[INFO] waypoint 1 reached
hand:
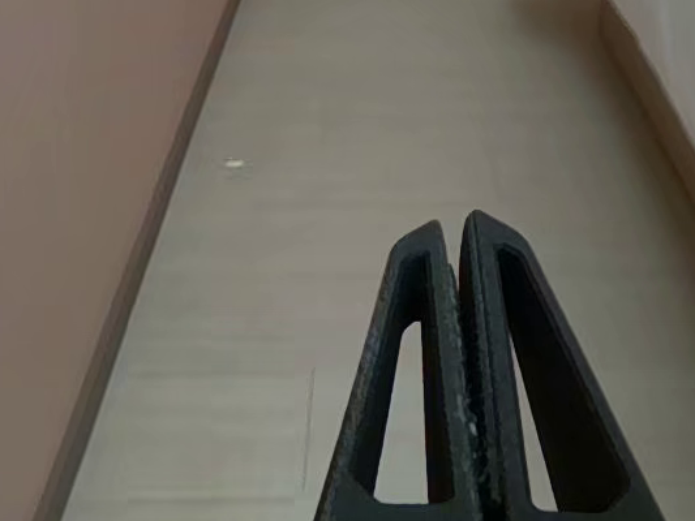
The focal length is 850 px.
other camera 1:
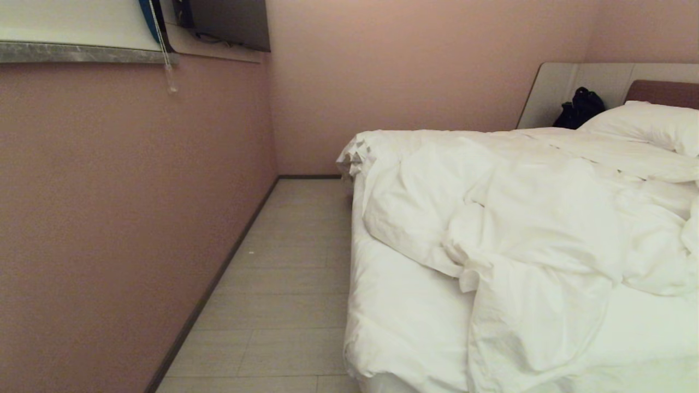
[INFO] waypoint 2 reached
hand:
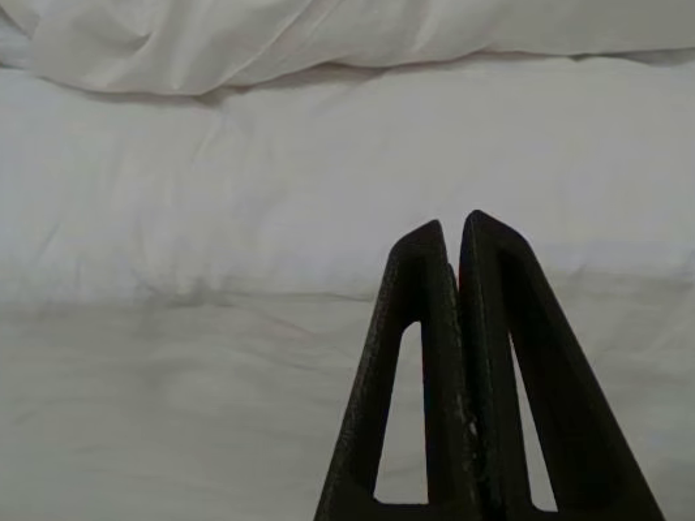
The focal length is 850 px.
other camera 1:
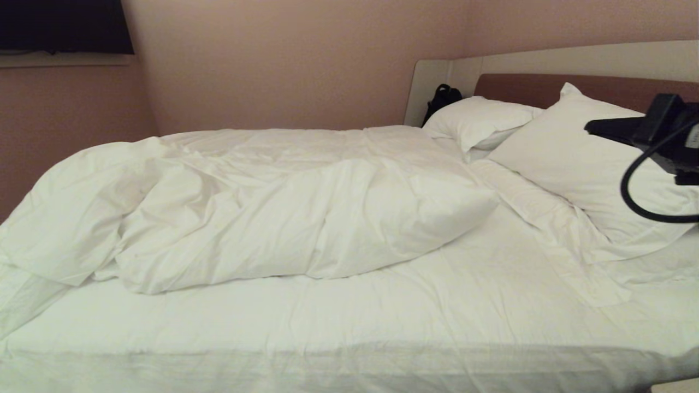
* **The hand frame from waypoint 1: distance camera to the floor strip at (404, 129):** 1.62 metres
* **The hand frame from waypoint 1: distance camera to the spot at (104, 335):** 1.12 metres
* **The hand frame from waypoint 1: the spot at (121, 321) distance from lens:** 1.16 metres
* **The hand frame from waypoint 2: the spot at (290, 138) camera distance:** 0.44 metres
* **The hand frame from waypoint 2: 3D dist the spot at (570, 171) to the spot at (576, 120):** 0.04 metres
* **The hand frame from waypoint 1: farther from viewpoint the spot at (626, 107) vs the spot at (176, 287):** The spot at (626, 107)
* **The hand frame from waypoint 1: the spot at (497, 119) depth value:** 1.64 metres
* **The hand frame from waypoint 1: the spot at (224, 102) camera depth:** 1.73 metres
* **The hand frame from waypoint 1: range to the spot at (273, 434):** 1.02 metres
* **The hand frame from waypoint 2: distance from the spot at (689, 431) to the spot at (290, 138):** 0.25 metres
